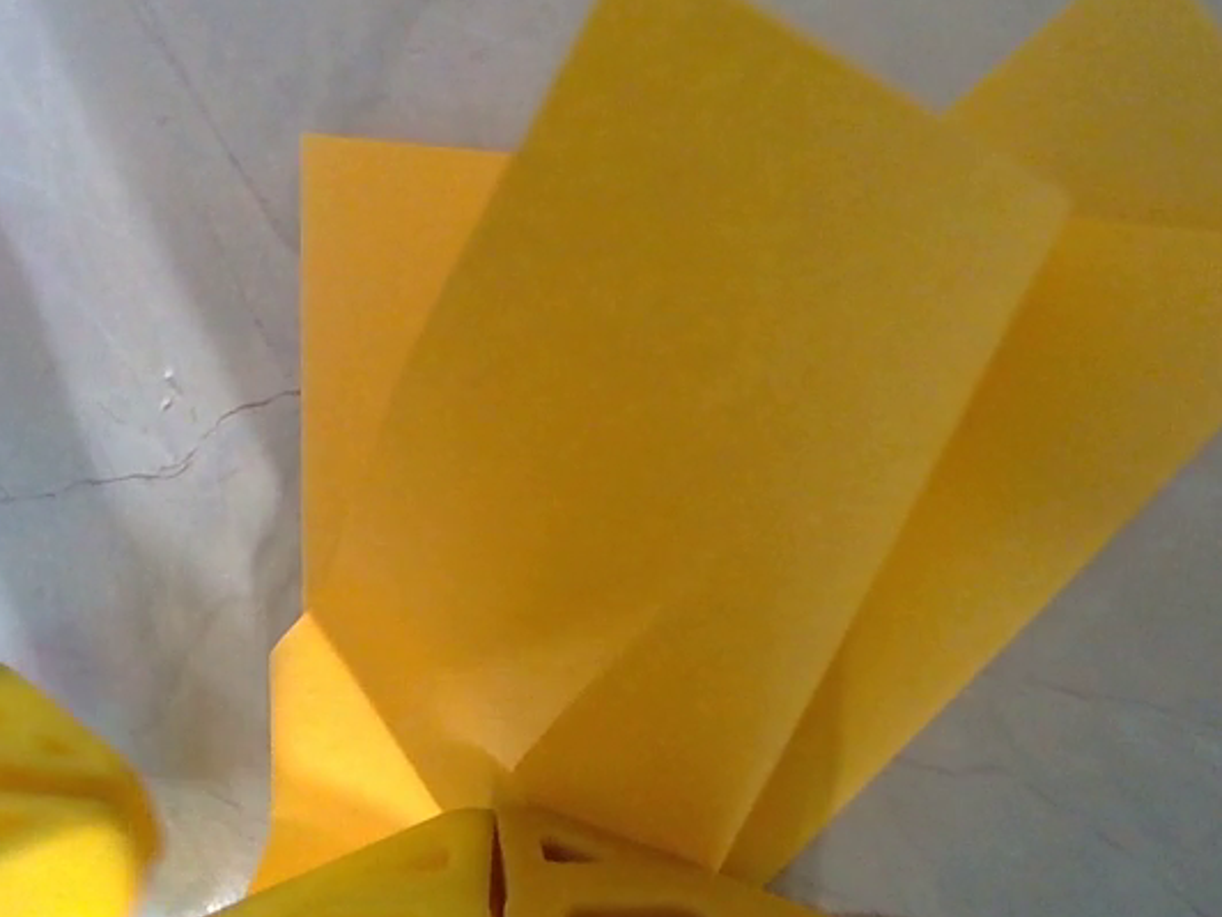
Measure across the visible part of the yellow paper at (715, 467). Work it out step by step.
Physical span ≈ 4.1 cm
Opposite edges: (431, 315), (883, 557)
Apparent span = √((883 - 431)² + (557 - 315)²) = 513 px
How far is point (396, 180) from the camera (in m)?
0.079
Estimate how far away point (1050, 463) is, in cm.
5.3
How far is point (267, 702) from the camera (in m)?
0.117
